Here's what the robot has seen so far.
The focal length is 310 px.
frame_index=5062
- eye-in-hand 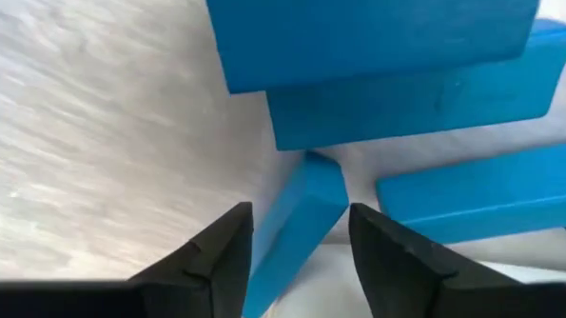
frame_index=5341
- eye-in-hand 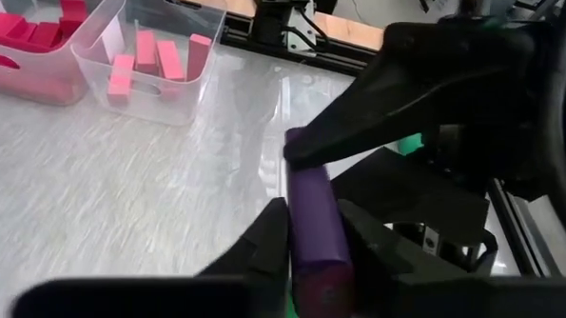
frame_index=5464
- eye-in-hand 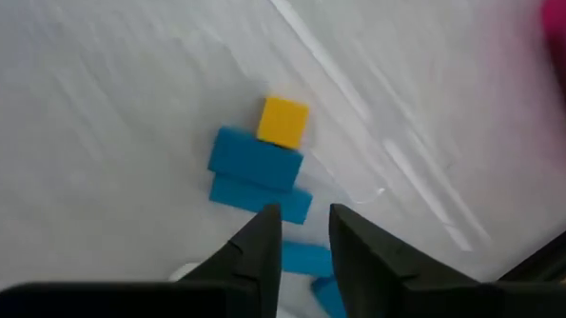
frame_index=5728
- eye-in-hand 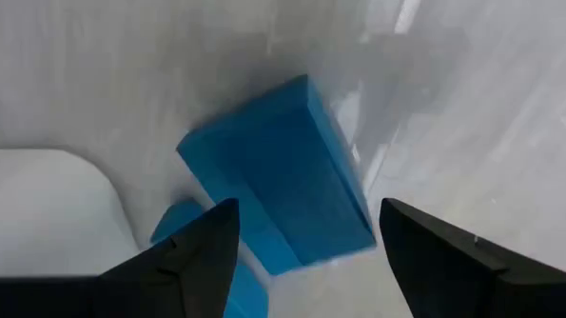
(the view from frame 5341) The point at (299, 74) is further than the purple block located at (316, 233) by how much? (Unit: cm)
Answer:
44.4 centimeters
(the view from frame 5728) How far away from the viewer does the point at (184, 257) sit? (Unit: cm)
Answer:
6.6 centimeters
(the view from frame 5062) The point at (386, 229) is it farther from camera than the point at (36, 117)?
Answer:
No
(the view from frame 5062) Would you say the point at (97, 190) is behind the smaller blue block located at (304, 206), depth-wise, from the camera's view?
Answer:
Yes
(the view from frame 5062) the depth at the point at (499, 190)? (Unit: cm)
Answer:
9.8 centimeters
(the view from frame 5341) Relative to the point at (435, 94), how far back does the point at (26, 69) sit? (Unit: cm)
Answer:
21.4 centimeters
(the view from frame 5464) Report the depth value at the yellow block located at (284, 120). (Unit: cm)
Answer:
21.0 centimeters
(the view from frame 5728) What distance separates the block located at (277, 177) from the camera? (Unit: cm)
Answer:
10.7 centimeters
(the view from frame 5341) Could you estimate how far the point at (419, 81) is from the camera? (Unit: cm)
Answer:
11.8 centimeters
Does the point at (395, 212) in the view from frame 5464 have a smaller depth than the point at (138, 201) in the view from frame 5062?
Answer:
No
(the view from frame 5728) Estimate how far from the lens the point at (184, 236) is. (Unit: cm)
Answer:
7.6 centimeters
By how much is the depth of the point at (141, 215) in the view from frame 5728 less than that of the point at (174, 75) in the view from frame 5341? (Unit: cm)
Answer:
26.3 centimeters
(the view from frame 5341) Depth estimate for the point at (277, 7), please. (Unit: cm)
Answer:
48.8 centimeters
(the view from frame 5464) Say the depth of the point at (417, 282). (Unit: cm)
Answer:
5.7 centimeters
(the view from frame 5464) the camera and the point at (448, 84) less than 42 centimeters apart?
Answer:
Yes
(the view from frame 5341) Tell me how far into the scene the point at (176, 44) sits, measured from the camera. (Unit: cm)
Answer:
47.6 centimeters
